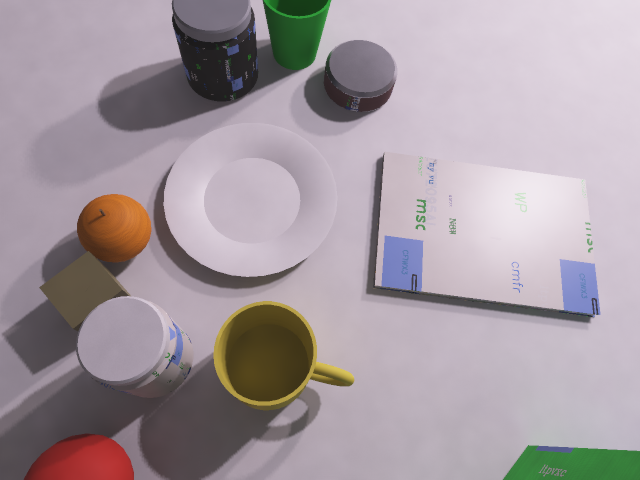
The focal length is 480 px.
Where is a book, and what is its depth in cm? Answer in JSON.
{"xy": [485, 235], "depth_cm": 51.1}
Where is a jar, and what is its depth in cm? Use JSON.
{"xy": [217, 46], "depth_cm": 48.0}
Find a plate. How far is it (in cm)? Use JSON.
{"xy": [250, 199], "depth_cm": 51.3}
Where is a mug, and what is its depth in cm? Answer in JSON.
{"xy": [270, 356], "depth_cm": 45.3}
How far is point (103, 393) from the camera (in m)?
0.434
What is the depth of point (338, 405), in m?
0.445
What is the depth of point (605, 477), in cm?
31.3
